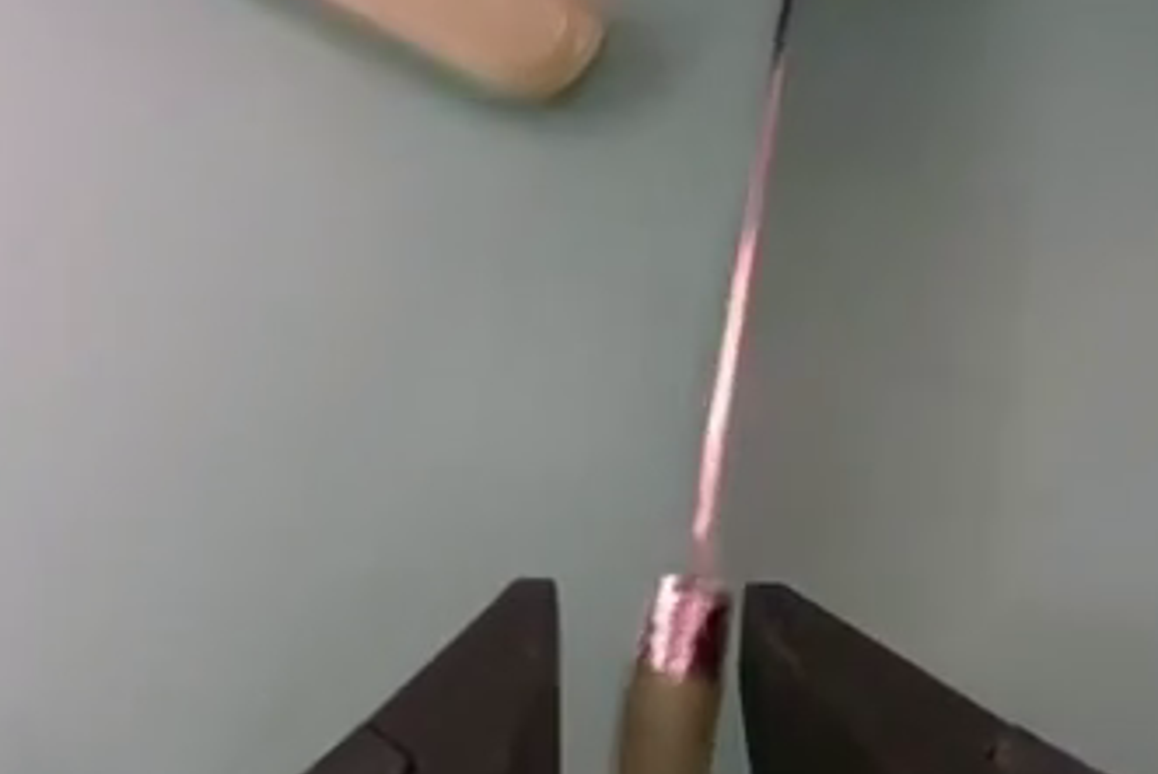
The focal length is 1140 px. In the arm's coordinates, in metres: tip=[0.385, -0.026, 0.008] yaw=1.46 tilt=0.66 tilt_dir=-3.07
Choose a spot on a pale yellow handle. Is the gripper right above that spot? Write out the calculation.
Pale yellow handle: at (652, 754)
Where the gripper would land: (656, 634)
Offset right in the picture ≈ 0.000 m
Offset up in the picture ≈ -0.011 m
Picture right, in the arm's axes = (cos(yaw), sin(yaw)) = (cos(1.46), sin(1.46)) = (0.111, 0.994)
Picture up, in the arm's axes = (-sin(yaw), cos(yaw)) = (-0.994, 0.111)
Move = offset right × picture right + offset up × picture up = 0.000 × (0.111, 0.994) + (-0.011) × (-0.994, 0.111) = (0.011, -0.001) m
New position = tip + move = (0.385, -0.026) + (0.011, -0.001) = (0.396, -0.027) m
Length of the move = √(0.011² + (-0.001)²) = 0.011 m
Lined up (within 0.02 m)? 0.011 < 0.02, so yes
